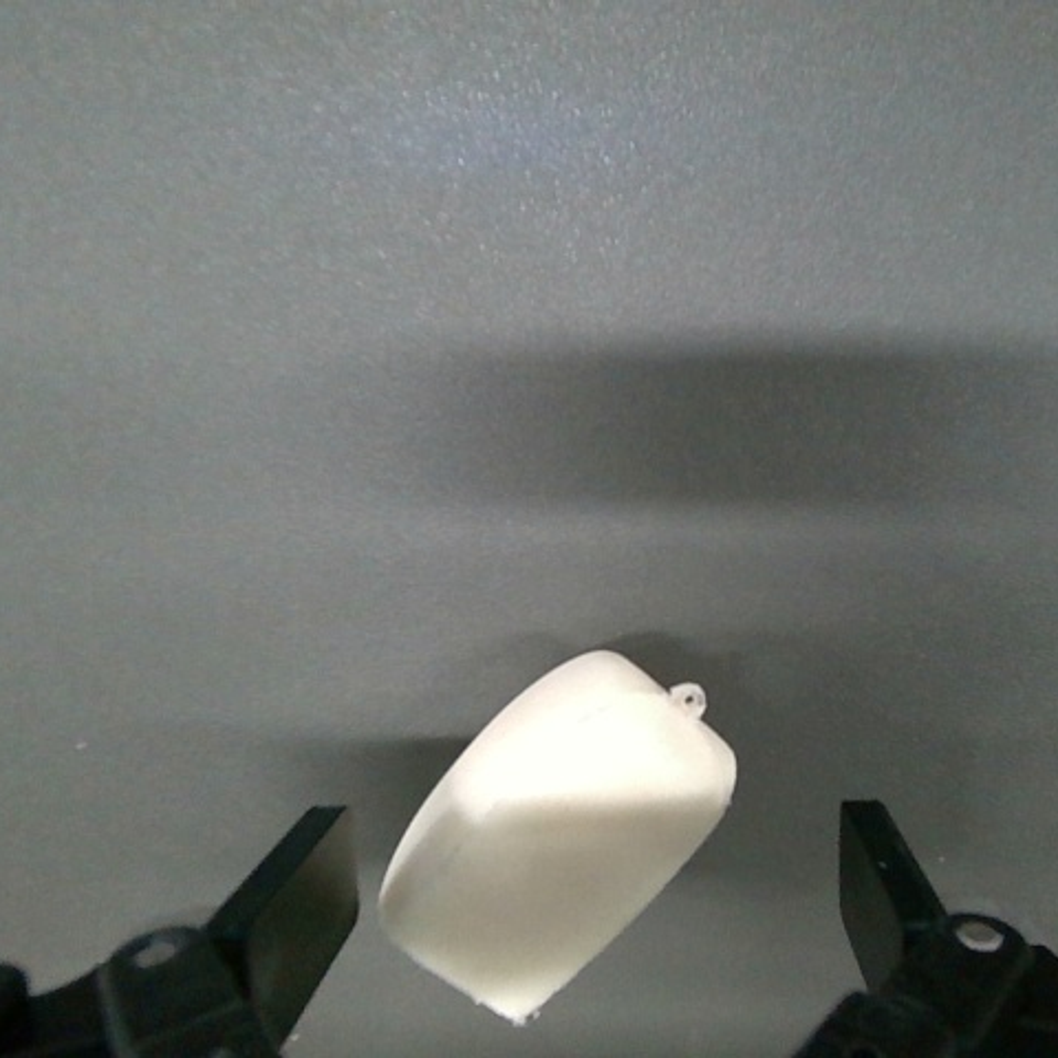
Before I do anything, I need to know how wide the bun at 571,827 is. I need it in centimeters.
4.1
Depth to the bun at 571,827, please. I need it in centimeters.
14.2
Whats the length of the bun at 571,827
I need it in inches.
2.6
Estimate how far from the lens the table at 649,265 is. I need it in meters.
0.151
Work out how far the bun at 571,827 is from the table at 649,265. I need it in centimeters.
9.8
